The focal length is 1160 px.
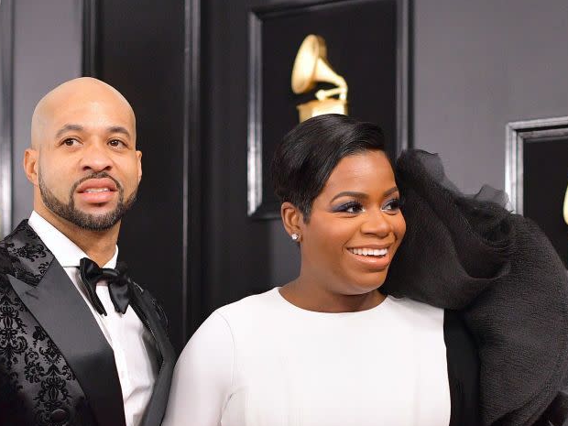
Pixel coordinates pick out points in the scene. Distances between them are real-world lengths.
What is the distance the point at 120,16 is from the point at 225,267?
1.19m

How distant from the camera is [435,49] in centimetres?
458

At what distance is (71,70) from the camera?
4.75 metres

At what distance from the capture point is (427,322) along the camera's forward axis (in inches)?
102

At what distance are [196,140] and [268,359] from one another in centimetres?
267

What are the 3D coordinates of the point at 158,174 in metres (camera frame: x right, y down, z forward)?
(-0.54, -0.17, 4.97)

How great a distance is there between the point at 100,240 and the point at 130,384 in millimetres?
350

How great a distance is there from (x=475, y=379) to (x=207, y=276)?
9.00ft

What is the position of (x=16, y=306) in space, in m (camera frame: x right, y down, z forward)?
(-0.58, 0.20, 2.50)

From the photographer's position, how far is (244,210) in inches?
201

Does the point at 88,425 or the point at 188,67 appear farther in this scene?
the point at 188,67

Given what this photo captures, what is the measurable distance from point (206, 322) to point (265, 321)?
15cm

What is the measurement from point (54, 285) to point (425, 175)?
2.85 ft

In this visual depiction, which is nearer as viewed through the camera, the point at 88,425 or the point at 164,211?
the point at 88,425

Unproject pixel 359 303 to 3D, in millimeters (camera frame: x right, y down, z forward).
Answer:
(169, 203, 2584)

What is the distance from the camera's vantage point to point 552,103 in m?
4.30

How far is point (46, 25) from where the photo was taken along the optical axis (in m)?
4.88

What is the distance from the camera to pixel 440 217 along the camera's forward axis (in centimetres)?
260

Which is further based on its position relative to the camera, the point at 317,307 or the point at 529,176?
the point at 529,176

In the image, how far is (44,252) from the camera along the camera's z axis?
8.71 ft

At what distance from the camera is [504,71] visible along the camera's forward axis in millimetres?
4417
